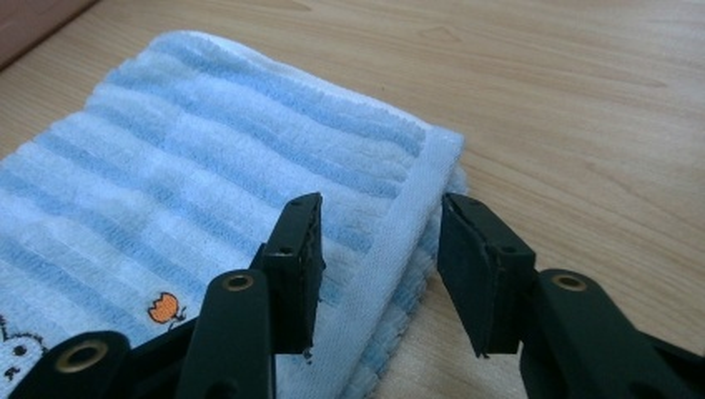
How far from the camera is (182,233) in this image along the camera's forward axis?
114mm

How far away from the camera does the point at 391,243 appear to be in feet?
0.35

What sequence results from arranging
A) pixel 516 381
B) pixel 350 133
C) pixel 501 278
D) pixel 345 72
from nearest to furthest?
1. pixel 501 278
2. pixel 516 381
3. pixel 350 133
4. pixel 345 72

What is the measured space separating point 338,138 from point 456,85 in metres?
0.07

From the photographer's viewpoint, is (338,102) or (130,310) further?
(338,102)

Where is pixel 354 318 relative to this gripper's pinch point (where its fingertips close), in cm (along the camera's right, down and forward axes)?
(-0.8, 2.6, -1.4)

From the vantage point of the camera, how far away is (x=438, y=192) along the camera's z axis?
0.369ft

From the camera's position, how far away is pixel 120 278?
0.352 feet

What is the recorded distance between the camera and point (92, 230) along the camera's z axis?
0.364 ft

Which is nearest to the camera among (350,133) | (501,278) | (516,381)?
(501,278)

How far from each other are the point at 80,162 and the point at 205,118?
0.148 feet

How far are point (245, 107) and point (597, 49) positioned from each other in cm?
16.5

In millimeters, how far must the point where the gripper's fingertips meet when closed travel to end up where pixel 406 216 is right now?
9

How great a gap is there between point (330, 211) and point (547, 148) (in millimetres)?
91

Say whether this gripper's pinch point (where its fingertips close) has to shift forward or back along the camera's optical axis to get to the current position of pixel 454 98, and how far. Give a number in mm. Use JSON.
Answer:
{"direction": "forward", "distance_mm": 46}

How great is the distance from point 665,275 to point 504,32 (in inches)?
5.06

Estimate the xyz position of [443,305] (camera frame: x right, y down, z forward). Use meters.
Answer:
(0.029, 0.033, 0.114)

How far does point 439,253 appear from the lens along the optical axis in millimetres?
112

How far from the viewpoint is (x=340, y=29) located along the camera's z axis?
0.619 ft

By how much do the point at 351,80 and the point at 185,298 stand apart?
0.379ft

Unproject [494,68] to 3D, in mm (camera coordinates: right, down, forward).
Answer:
(66, -60, 167)

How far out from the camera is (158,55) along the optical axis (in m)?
0.14

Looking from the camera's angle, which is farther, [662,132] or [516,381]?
[662,132]

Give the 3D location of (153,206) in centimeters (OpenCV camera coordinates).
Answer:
(-6.4, 0.3, 11.7)

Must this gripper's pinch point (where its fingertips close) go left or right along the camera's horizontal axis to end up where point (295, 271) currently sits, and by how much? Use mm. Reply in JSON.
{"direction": "left", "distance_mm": 20}

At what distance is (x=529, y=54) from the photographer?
0.17 meters
